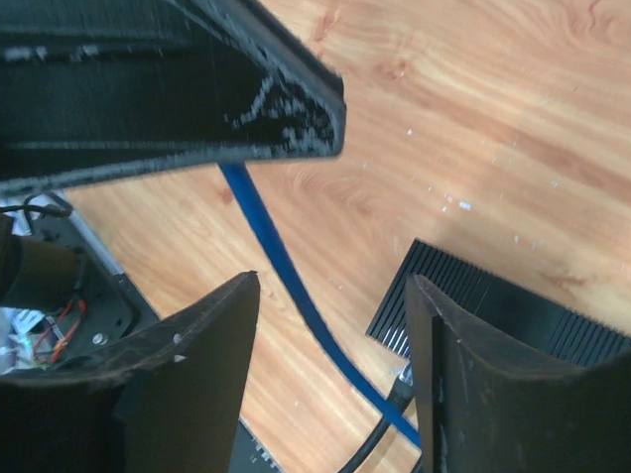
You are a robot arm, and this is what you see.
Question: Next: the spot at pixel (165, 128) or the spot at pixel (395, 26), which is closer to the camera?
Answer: the spot at pixel (165, 128)

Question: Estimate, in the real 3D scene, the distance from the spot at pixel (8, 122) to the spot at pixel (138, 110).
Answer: My estimate is 22 mm.

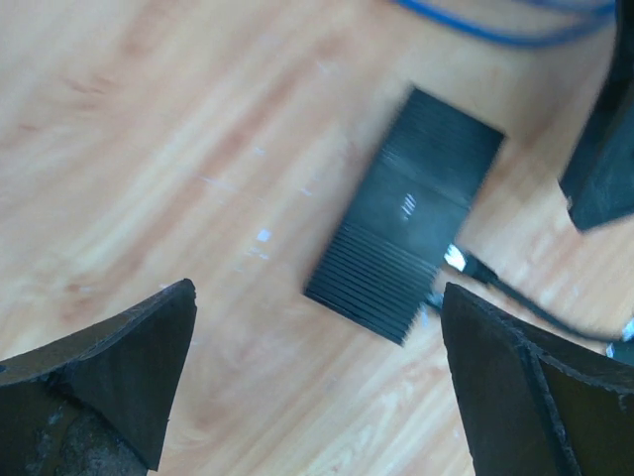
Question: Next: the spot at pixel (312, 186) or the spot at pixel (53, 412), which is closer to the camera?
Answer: the spot at pixel (53, 412)

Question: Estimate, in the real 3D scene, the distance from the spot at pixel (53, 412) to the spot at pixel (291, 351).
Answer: My estimate is 205 mm.

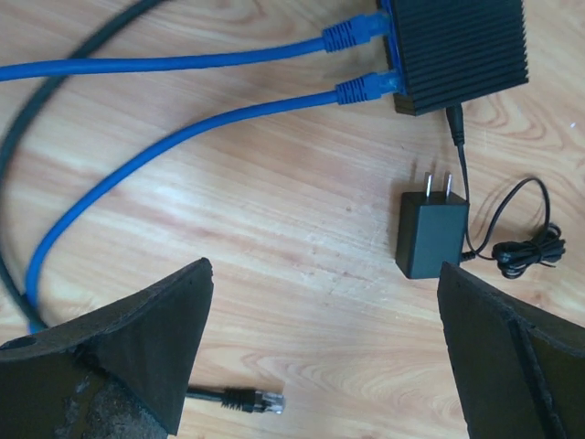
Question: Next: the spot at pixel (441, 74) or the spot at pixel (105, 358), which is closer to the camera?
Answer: the spot at pixel (105, 358)

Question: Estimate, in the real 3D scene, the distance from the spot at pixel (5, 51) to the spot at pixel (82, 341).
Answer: My estimate is 185 mm.

